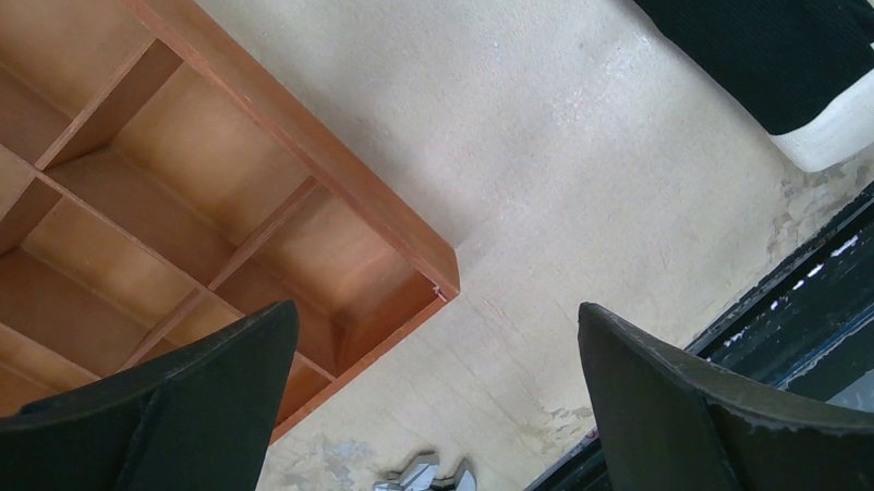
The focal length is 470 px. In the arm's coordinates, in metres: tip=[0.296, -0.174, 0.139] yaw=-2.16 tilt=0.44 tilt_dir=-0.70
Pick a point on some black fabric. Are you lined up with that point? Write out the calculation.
Black fabric: at (760, 23)
Spot straight below the gripper: (433, 185)
Gap right in the picture ≈ 0.155 m
Gap up in the picture ≈ 0.087 m
Picture right, in the arm's axes = (cos(yaw), sin(yaw)) = (cos(-2.16), sin(-2.16)) = (-0.556, -0.831)
Picture up, in the arm's axes = (-sin(yaw), cos(yaw)) = (0.831, -0.556)
Move = gap right × picture right + gap up × picture up = 0.155 × (-0.556, -0.831) + 0.087 × (0.831, -0.556) = (-0.014, -0.177) m
Goal = tip + move = (0.296, -0.174) + (-0.014, -0.177) = (0.282, -0.351) m
Distance to move = √((-0.014)² + (-0.177)²) = 0.178 m
Lined up (within 0.02 m)? 0.178 ≥ 0.02, so no
